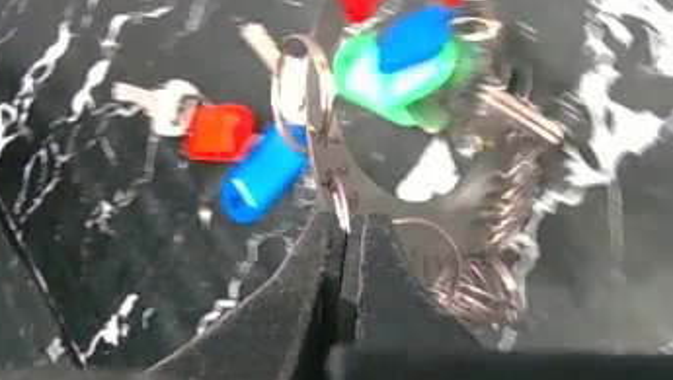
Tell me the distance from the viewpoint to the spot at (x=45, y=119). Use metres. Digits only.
0.420
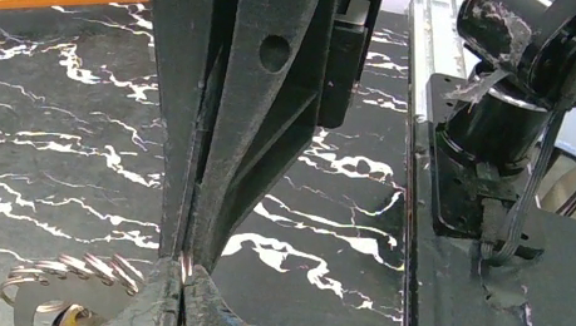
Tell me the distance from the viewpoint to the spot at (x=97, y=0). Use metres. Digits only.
0.494
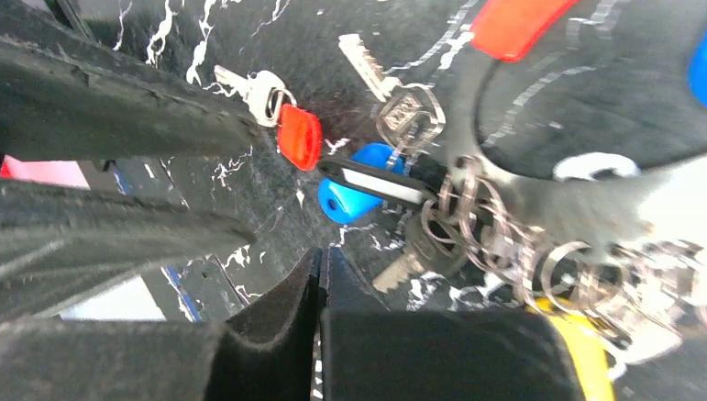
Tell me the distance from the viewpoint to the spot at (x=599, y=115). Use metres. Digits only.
0.113
